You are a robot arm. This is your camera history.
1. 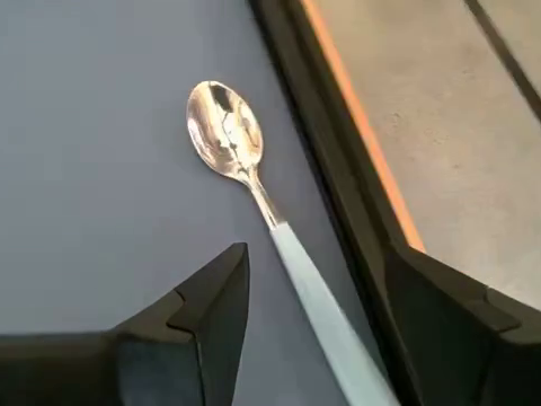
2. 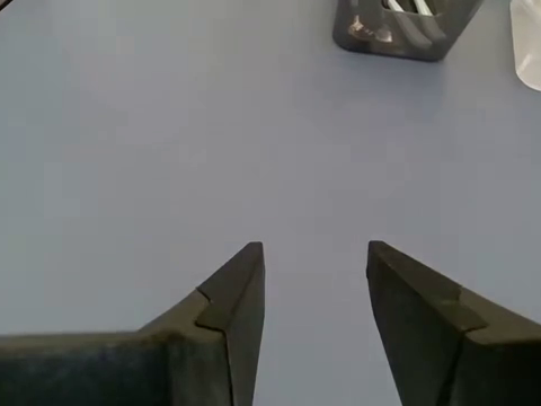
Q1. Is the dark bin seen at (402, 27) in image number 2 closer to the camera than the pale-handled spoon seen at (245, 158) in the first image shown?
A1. No.

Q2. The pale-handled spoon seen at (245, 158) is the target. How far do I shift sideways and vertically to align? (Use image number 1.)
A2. 2.3 cm left, then 2.1 cm up.

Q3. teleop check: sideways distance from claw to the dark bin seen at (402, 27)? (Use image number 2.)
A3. 11.1 cm right.

